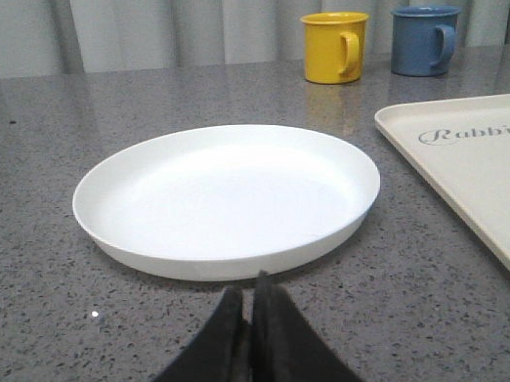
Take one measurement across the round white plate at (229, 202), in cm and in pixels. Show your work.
Physical span ≈ 16.8 cm
Opposite edges: (76, 219), (378, 186)
Apparent span = √((378 − 76)² + (219 − 186)²) = 304 px
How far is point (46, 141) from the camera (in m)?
0.436
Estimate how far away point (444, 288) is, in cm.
22.1
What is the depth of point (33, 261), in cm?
26.2
